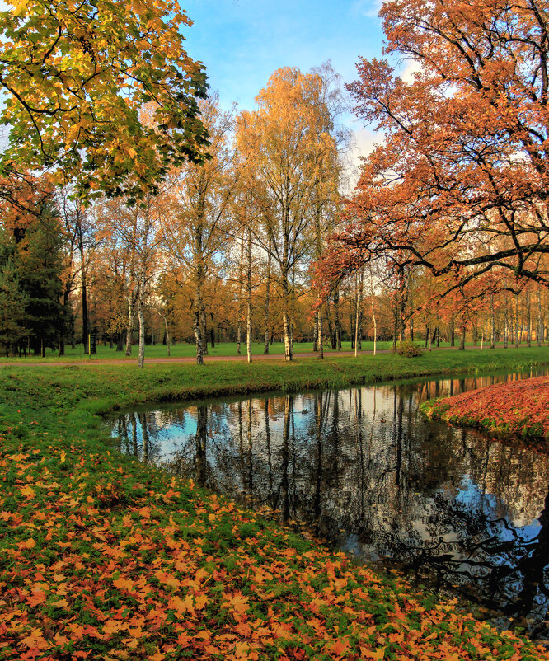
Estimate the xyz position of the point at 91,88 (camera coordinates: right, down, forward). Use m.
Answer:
(-2.33, -3.09, 4.88)

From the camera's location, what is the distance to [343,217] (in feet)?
35.5

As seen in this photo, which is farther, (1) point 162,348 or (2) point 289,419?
(1) point 162,348

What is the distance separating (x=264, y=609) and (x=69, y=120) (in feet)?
20.8

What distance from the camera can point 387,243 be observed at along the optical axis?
10539 millimetres

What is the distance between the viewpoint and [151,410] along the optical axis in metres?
15.6

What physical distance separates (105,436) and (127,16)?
33.5ft

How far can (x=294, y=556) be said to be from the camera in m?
4.88

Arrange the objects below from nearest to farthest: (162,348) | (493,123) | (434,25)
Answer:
(493,123)
(434,25)
(162,348)

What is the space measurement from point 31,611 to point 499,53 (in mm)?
16930

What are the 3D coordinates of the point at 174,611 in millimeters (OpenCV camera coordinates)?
(-834, 2336, 3182)

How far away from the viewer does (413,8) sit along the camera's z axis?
1287cm

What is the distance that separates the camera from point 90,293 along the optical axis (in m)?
42.5

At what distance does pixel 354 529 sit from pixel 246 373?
48.9 feet

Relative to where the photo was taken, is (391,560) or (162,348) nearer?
(391,560)

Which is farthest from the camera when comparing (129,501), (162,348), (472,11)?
(162,348)

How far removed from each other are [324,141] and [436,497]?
2116 centimetres

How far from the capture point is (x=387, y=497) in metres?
7.89

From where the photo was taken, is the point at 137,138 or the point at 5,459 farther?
the point at 5,459

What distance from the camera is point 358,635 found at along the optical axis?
317 centimetres

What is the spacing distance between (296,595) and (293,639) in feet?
2.68

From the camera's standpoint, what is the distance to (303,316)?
148 ft

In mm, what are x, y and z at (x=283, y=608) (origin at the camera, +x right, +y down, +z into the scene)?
(79, 2552, 3506)
